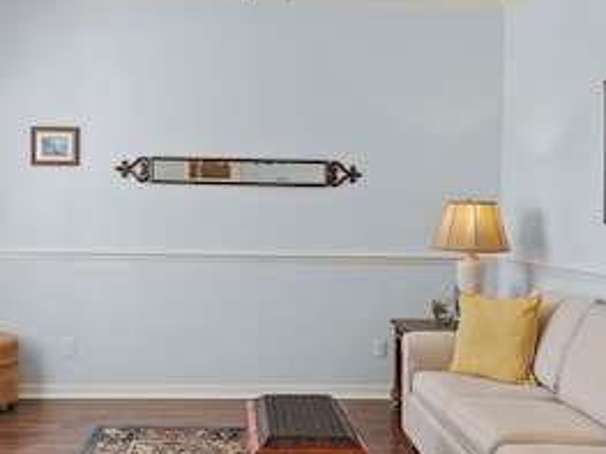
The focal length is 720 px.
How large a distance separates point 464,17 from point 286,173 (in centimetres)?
166

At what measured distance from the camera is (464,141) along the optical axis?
5.18 metres

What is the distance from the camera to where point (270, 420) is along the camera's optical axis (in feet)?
9.45

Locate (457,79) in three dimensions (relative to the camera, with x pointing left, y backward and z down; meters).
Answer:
(-1.07, -5.15, -1.04)

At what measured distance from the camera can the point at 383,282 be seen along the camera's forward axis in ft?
16.8

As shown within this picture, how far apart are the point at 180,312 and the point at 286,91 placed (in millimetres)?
1694

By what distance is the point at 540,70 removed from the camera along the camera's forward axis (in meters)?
4.61

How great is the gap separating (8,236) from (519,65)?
364cm

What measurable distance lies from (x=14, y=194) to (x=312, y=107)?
6.98ft

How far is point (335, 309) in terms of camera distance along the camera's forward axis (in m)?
5.07

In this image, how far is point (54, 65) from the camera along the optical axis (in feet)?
15.8

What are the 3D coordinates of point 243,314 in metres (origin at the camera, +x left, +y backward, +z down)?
(0.42, -5.01, 0.60)

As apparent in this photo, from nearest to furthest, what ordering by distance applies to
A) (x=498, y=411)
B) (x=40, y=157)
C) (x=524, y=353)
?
(x=498, y=411)
(x=524, y=353)
(x=40, y=157)

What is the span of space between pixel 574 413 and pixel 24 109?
150 inches

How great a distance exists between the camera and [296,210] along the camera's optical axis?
5.04 meters

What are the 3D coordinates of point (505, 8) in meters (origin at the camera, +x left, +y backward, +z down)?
(-1.40, -5.13, -1.53)

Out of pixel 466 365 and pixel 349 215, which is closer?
pixel 466 365

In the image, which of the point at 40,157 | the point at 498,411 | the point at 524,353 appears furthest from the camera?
the point at 40,157

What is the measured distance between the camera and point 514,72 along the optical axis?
5004mm

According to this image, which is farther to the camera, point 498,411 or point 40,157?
point 40,157

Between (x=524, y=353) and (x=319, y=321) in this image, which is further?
(x=319, y=321)

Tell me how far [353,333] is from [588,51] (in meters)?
2.33

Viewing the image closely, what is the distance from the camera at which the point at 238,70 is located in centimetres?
495
